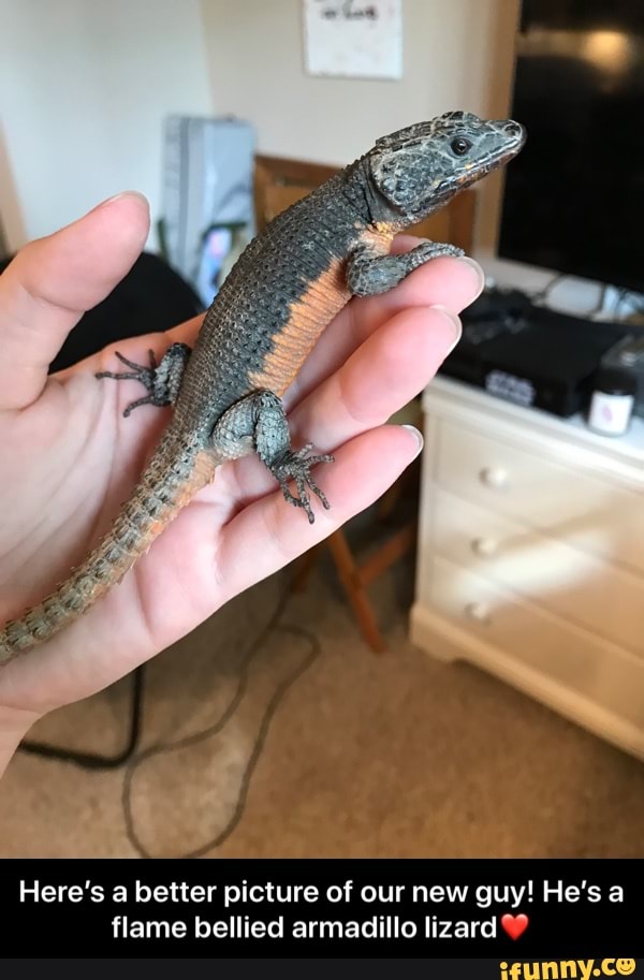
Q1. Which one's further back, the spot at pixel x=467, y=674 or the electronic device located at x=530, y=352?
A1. the spot at pixel x=467, y=674

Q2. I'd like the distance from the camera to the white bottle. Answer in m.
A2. 1.76 m

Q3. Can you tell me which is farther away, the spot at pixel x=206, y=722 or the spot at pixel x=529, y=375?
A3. the spot at pixel x=206, y=722

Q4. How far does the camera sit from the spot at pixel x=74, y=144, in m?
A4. 2.33 m

